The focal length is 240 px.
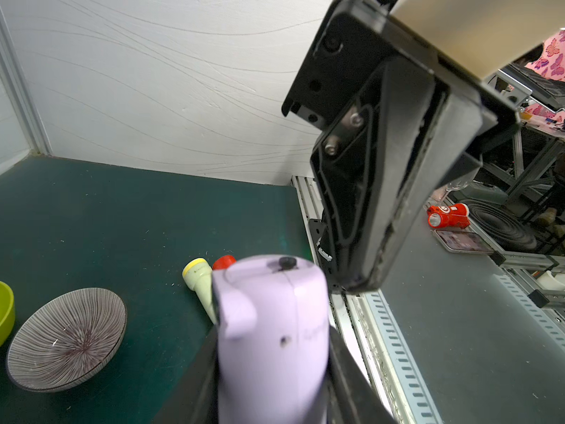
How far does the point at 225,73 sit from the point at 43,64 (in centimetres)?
43.4

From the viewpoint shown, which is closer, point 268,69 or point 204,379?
point 204,379

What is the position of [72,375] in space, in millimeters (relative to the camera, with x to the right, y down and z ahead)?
(-249, 181, 274)

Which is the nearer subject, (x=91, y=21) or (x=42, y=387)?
(x=42, y=387)

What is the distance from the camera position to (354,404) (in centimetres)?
6.2

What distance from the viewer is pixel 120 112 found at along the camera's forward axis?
61.3 cm

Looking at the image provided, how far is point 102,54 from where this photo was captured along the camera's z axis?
53.3 cm

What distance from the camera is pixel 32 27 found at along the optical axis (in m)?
0.490

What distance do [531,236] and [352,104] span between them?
1.424 metres

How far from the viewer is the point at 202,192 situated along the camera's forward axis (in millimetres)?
614

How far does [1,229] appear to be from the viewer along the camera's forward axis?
1.348 ft

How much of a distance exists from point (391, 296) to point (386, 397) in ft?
0.579

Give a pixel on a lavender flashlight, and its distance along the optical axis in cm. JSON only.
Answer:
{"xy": [270, 349], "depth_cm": 7.0}

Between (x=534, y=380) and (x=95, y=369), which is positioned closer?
(x=95, y=369)

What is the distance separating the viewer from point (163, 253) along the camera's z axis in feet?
1.475

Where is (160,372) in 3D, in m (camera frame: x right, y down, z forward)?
(-0.161, 0.198, 0.312)

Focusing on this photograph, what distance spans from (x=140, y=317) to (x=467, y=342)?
1.831 ft

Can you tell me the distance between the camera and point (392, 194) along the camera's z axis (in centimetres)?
9.2
